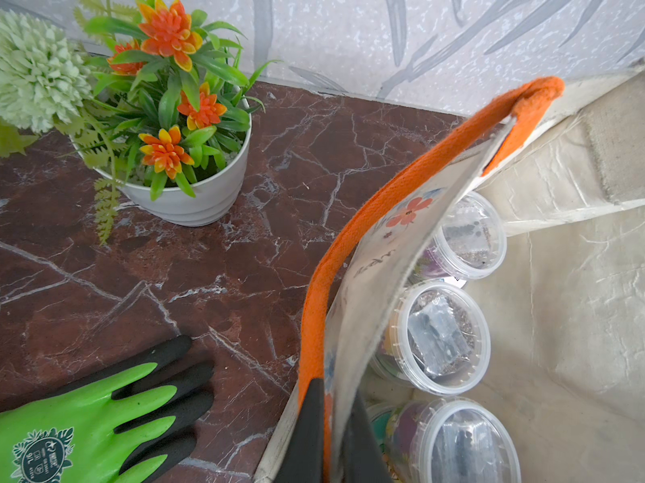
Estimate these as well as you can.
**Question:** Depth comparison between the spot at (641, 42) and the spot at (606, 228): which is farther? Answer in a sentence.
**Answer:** Depth comparison of the spot at (641, 42) and the spot at (606, 228): the farther is the spot at (641, 42).

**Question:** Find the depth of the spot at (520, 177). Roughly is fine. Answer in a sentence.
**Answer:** The camera is separated from the spot at (520, 177) by 196 millimeters.

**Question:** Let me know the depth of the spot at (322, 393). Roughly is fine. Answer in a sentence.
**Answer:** The spot at (322, 393) has a depth from the camera of 85 millimeters.

